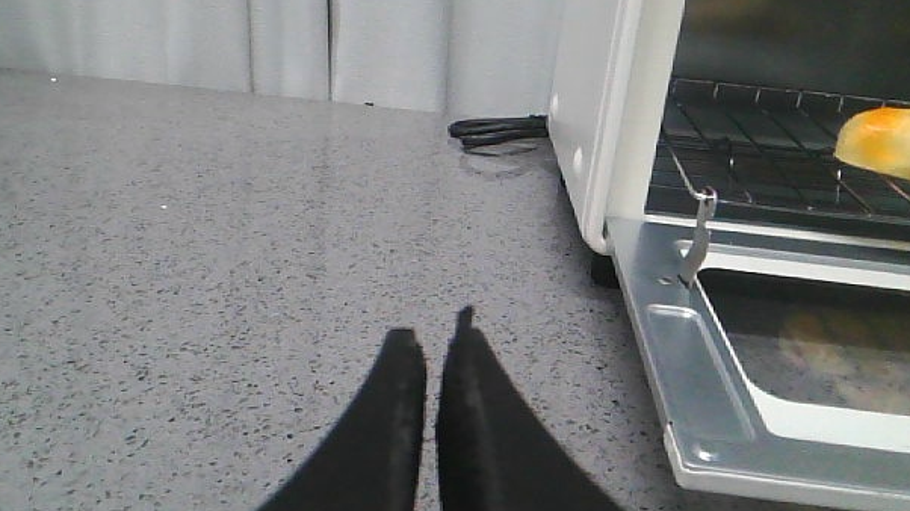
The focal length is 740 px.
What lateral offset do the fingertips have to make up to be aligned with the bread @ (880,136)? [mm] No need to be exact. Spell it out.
One hundred ninety-one millimetres right
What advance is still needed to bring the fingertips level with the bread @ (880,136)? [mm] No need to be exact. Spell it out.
Two hundred three millimetres
